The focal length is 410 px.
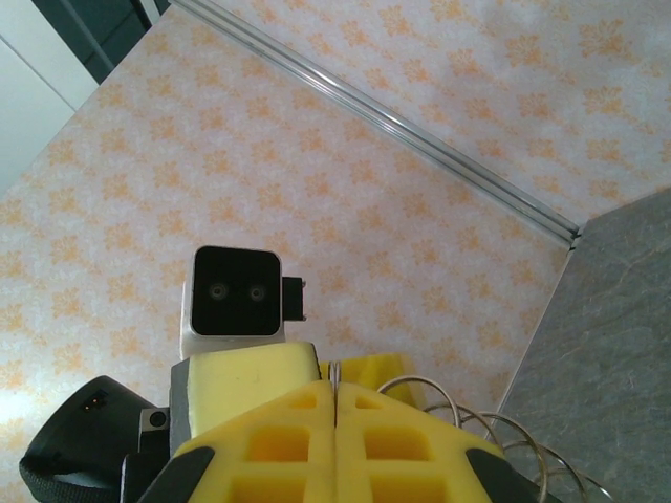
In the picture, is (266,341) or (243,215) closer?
(266,341)

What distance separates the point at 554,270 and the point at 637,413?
428 millimetres

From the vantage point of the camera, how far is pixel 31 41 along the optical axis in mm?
1806

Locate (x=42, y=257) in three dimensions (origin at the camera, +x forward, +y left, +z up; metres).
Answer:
(0.719, 0.527, -0.016)

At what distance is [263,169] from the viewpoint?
791 mm

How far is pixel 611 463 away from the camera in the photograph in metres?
0.412

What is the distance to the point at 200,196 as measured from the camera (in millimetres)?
768

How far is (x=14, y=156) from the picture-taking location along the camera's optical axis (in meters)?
2.031

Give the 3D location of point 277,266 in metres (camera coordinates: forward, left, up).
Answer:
(0.201, 0.030, -0.009)

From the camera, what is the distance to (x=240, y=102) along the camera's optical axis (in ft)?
2.673

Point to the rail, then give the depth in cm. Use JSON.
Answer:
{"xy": [419, 136], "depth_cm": 81.2}

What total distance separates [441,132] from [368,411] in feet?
2.558

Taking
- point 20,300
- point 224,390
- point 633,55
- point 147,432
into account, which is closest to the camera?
point 224,390

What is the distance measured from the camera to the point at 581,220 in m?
0.782

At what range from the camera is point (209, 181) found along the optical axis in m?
0.776

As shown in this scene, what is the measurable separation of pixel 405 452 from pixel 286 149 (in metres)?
0.776

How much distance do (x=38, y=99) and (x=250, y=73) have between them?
1.773 metres

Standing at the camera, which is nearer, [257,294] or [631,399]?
[257,294]
